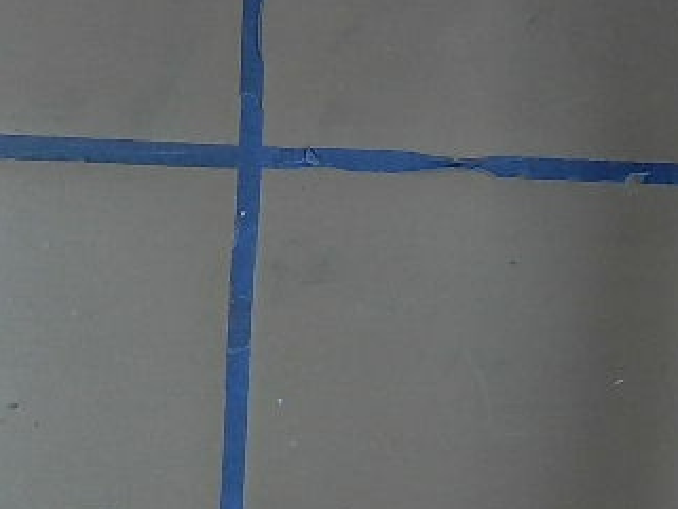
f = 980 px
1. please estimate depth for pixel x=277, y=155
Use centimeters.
Close to 41.7 centimeters.
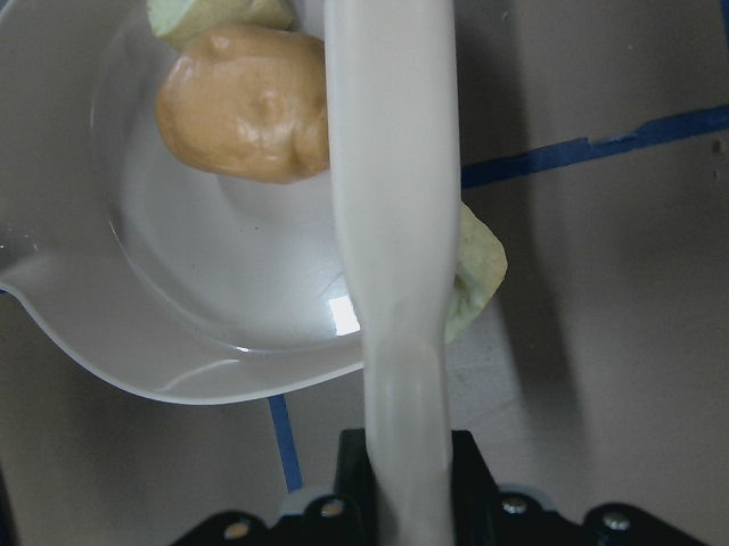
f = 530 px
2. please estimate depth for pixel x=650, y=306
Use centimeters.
Close to 23.5 centimeters.
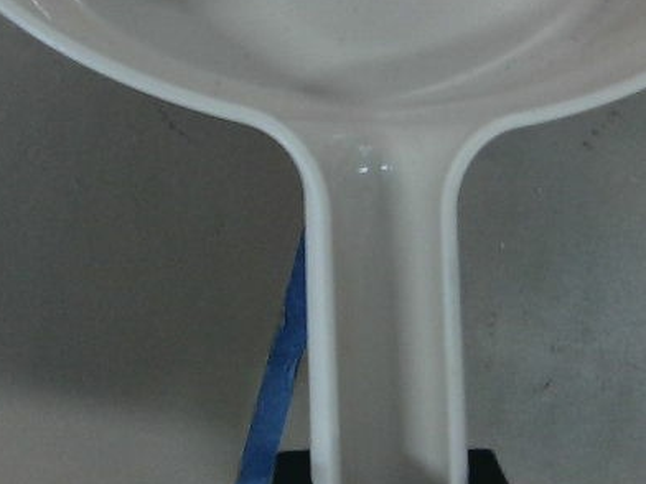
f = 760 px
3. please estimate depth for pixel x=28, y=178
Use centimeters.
Close to 21.5 centimeters.
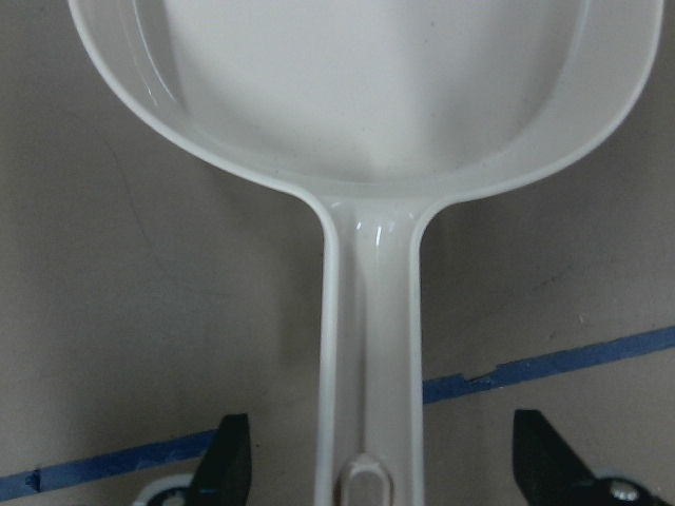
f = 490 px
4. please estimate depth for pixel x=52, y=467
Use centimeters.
Close to 20.4 centimeters.
